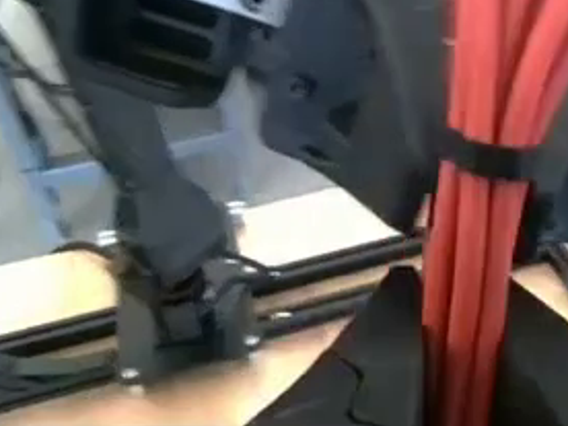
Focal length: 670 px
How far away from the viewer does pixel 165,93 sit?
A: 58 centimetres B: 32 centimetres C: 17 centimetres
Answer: C: 17 centimetres
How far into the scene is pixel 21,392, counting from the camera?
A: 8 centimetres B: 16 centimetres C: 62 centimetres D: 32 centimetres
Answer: C: 62 centimetres
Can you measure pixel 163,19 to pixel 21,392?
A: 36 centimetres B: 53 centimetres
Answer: B: 53 centimetres
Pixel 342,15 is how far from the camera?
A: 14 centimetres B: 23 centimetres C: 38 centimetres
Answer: A: 14 centimetres
